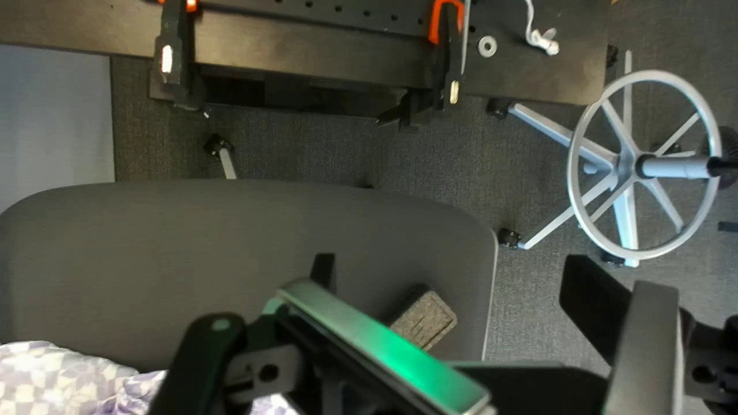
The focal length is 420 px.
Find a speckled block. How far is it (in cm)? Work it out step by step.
Pixel: (429, 317)
Opposite edges: (401, 299), (439, 340)
Size in the image = √((439 − 401)² + (340 − 299)²) = 56 px
Physical size ≈ 5.7 cm
Depth = focal length × physical size / size in the image = 420 × 5.7 / 56 = 42.8 cm
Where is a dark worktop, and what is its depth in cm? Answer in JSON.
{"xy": [323, 40], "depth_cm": 38.3}
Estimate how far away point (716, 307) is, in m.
1.516
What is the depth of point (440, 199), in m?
1.275
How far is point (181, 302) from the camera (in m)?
0.398
